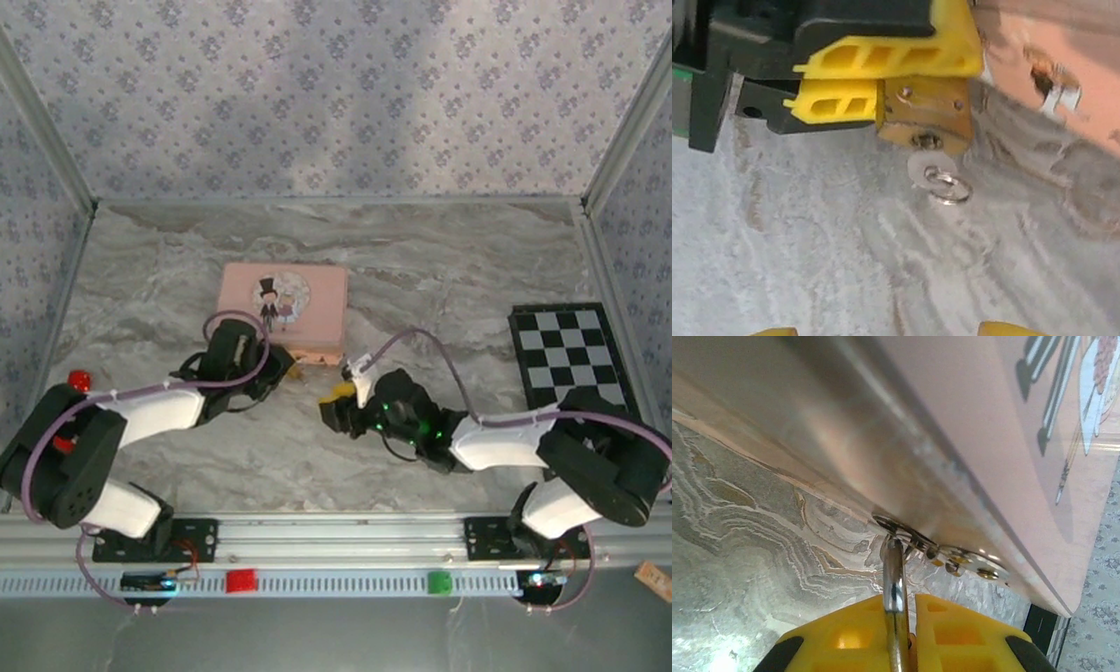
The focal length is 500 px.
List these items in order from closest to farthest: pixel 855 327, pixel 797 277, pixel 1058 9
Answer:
pixel 1058 9, pixel 855 327, pixel 797 277

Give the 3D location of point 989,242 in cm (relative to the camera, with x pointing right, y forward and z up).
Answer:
(3.5, 18.8, -2.8)

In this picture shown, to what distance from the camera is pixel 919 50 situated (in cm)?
14.8

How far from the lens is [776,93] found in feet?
0.48

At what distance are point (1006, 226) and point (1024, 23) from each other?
73mm

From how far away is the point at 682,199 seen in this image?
0.839ft

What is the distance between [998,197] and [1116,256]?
0.155 ft

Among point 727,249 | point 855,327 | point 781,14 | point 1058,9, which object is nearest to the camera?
point 781,14

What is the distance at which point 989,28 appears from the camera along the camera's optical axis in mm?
188

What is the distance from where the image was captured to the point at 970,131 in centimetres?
15.5

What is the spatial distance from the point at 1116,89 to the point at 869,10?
0.08m

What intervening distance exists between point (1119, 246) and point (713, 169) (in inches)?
7.65

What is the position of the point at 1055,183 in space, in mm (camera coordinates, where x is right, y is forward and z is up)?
(60, 192, -6)

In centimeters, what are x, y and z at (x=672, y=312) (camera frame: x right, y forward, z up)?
(-9.8, 21.7, -6.3)

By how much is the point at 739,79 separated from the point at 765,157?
0.10m

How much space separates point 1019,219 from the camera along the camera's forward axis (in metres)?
0.19

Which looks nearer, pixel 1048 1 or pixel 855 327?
pixel 1048 1

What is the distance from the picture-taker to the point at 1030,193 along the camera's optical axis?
0.634 feet

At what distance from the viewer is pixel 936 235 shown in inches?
7.73

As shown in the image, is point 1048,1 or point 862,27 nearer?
point 862,27

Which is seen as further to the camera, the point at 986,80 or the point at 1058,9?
the point at 986,80

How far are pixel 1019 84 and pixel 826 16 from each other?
10.0cm

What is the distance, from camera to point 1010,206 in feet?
0.63
